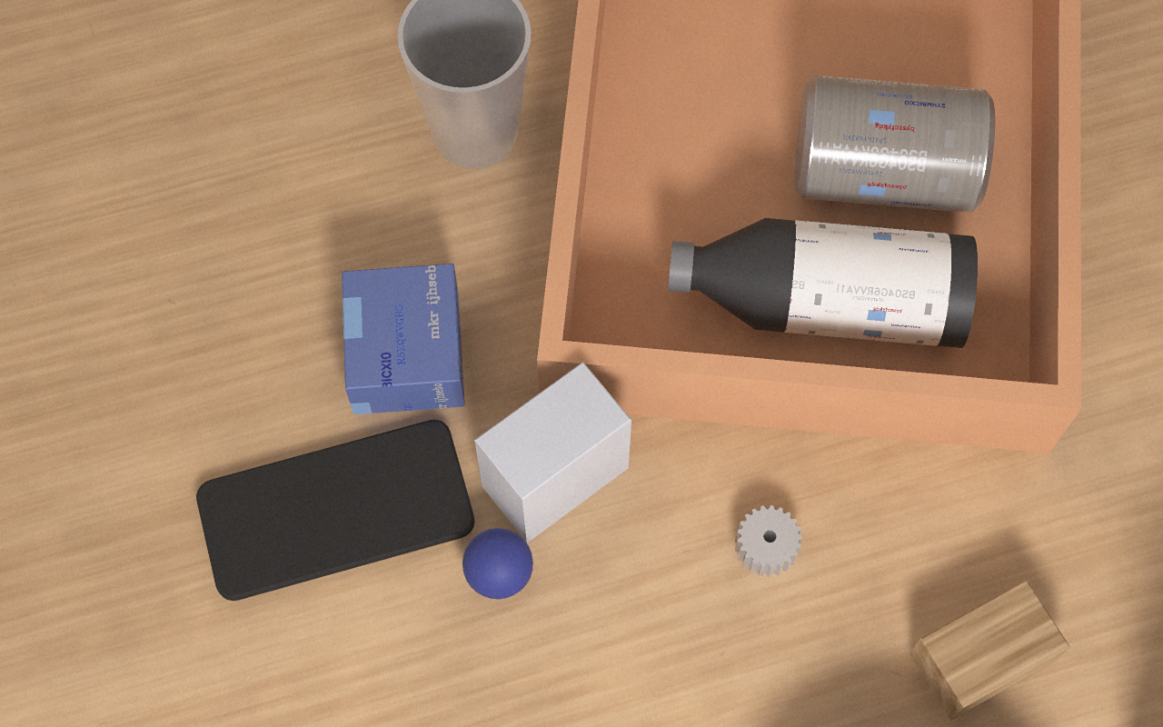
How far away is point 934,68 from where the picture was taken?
1173 millimetres

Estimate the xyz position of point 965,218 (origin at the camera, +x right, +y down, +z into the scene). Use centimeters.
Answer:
(23.6, -8.9, 113.4)

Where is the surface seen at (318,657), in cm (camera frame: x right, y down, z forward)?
(-14.8, 16.5, 103.7)

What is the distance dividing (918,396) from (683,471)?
0.480ft

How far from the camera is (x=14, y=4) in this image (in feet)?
3.922

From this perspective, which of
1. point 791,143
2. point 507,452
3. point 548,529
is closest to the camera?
point 507,452

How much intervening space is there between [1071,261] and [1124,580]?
185 mm

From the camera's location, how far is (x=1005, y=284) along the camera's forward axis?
1117mm

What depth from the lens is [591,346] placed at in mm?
1025

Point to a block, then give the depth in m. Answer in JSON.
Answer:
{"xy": [989, 650], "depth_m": 0.999}

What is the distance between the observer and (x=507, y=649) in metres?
1.039

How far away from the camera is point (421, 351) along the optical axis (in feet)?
3.473

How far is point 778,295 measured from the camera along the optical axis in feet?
3.458

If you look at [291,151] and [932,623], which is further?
[291,151]

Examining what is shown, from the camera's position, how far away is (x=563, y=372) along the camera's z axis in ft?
3.400

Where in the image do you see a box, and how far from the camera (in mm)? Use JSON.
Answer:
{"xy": [402, 339], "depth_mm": 1061}

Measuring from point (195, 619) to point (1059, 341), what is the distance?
0.510 metres

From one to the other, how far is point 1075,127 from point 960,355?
0.149m

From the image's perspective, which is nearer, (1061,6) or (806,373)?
(806,373)
